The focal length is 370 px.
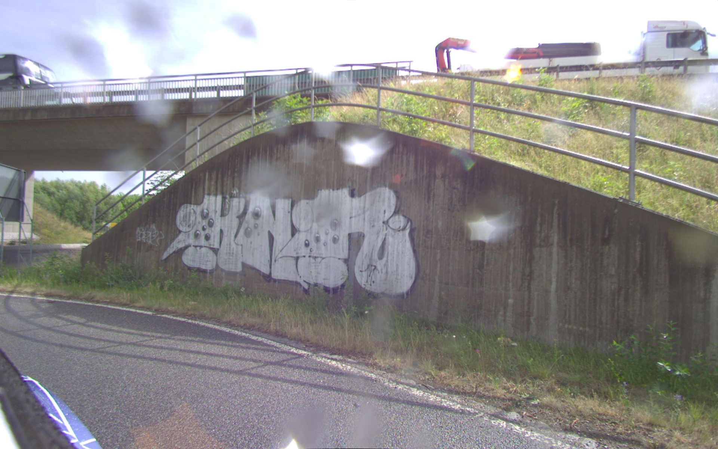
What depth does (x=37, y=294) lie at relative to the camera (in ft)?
27.0

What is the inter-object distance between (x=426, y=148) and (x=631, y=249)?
3.17 m

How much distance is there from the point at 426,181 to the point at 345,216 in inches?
70.2

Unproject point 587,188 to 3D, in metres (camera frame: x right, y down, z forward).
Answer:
(2.96, -0.43, 4.72)

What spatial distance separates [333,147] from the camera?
295 inches

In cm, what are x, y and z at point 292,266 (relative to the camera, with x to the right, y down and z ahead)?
(-129, 90, 795)

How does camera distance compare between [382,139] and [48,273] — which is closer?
[382,139]

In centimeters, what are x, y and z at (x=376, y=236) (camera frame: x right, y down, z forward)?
(41, 24, 680)

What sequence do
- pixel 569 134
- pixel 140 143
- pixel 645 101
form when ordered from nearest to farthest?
pixel 645 101 → pixel 569 134 → pixel 140 143

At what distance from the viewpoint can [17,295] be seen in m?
8.23

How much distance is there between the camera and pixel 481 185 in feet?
18.5

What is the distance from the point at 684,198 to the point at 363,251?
4.89m

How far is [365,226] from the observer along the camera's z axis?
6.97 m

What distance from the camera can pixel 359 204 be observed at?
7.07 metres

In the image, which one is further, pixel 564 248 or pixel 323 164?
pixel 323 164

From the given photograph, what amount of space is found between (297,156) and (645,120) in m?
7.57

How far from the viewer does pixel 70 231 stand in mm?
33965

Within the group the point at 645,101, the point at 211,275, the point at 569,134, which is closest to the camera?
the point at 645,101

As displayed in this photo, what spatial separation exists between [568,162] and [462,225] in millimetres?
2406

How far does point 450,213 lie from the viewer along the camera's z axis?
592cm

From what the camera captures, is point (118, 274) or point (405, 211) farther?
point (118, 274)

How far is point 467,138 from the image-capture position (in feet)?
21.9

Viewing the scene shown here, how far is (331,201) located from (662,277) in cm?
520
